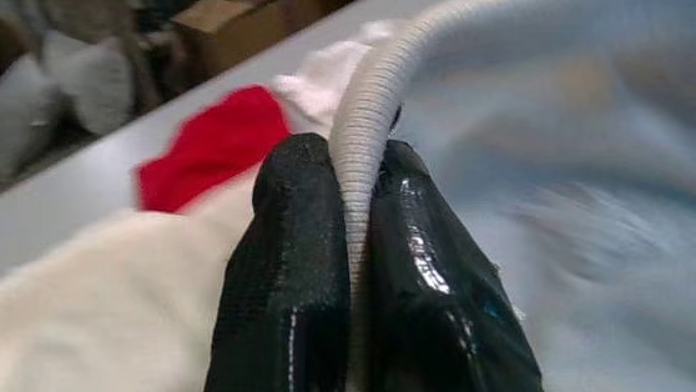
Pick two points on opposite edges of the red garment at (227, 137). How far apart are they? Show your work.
Real size ~ 15.7 cm
Edge pixels: (140, 193), (278, 106)
Apparent size = sqrt((278 - 140)**2 + (193 - 106)**2) = 163 px
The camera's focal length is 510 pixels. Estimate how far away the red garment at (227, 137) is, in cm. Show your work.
Distance = focal length * real size / apparent size = 510 * 15.7 / 163 = 49.1 cm
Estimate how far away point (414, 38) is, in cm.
8.5
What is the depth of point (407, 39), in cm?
8.5
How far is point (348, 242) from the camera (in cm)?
7.0
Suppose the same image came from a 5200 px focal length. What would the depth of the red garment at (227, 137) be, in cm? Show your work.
Distance = focal length * real size / apparent size = 5200 * 15.7 / 163 = 500.9 cm
